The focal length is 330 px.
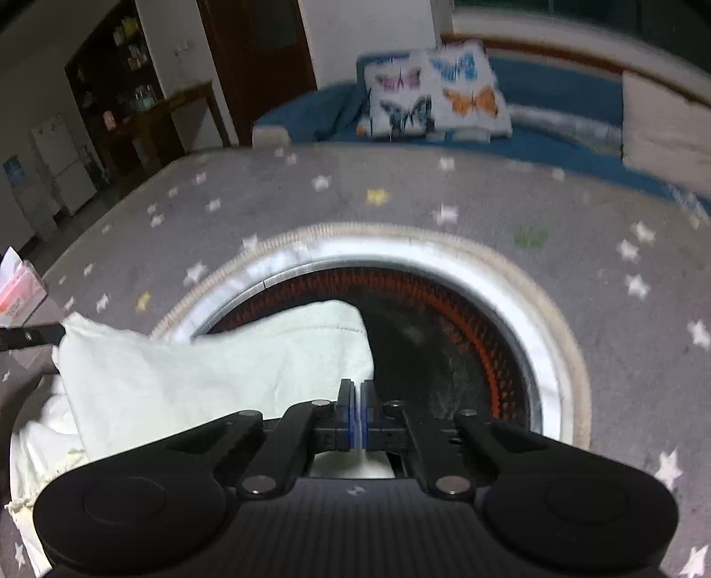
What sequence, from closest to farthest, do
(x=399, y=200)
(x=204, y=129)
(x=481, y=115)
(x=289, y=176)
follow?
(x=399, y=200) → (x=289, y=176) → (x=481, y=115) → (x=204, y=129)

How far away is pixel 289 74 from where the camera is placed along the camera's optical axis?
1.801 meters

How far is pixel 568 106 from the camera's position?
108.0 centimetres

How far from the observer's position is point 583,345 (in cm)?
16.7

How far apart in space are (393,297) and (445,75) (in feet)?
4.507

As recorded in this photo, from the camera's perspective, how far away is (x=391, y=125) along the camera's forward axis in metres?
1.192

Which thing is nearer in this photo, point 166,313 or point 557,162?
point 166,313

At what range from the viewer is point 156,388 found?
15.4 cm

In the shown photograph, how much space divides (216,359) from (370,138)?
135.0 cm

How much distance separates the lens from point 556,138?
116.3 cm

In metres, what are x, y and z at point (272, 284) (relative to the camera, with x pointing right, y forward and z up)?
(-0.065, 0.252, 0.018)

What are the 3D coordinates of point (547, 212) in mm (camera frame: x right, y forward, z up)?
(176, 260, 88)

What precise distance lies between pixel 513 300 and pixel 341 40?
6.470 feet

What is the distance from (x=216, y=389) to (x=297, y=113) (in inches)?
54.10

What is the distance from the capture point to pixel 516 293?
0.659 ft

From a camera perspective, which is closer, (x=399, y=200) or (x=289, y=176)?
(x=399, y=200)

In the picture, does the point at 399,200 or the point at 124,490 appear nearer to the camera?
the point at 124,490

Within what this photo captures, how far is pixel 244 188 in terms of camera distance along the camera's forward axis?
1.277 ft

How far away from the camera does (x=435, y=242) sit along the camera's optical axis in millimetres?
249

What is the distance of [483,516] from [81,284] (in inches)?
18.93

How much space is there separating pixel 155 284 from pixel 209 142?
2.775m

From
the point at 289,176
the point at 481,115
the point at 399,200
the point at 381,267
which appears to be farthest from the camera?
the point at 481,115

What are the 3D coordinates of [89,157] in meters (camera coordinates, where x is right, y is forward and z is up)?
(-3.472, 2.915, 1.956)
